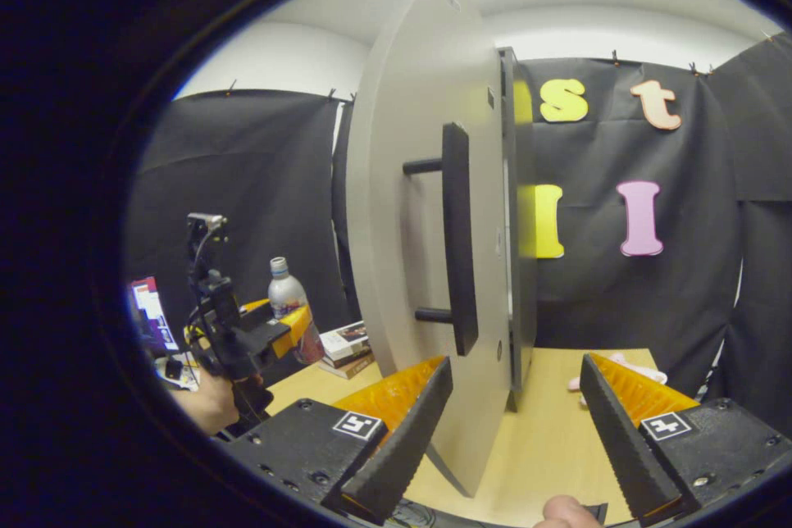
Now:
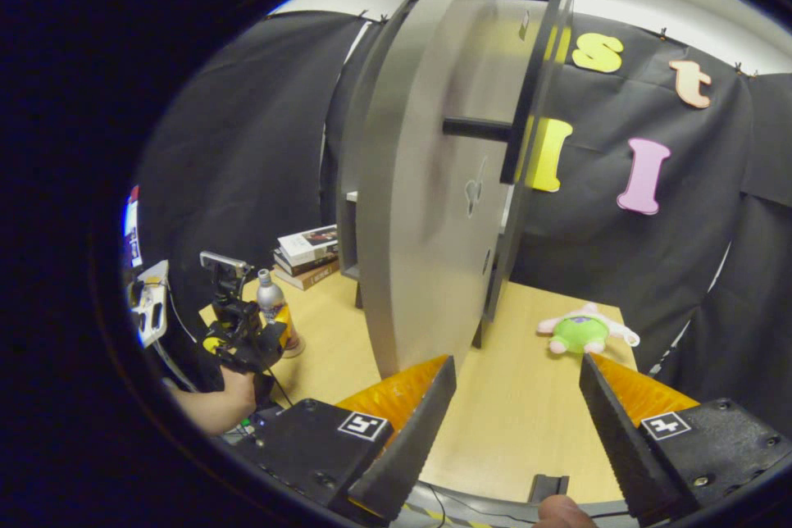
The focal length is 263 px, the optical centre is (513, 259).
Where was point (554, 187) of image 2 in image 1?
[559, 252]
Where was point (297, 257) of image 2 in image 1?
[337, 353]
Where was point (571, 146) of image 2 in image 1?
[565, 208]
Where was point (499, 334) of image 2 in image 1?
[532, 397]
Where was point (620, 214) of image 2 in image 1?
[627, 262]
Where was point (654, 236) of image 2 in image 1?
[667, 272]
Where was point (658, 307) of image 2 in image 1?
[688, 336]
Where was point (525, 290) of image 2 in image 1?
[552, 352]
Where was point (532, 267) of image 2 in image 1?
[555, 332]
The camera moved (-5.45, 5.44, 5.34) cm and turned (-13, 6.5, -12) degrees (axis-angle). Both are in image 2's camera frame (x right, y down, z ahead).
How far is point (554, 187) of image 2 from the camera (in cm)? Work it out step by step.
Match in image 1: (559, 252)
Lens distortion: too large to triangulate
Depth ≈ 85.0 cm
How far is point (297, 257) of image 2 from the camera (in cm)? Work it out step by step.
Match in image 1: (337, 353)
Lens distortion: too large to triangulate
Depth ≈ 45.3 cm
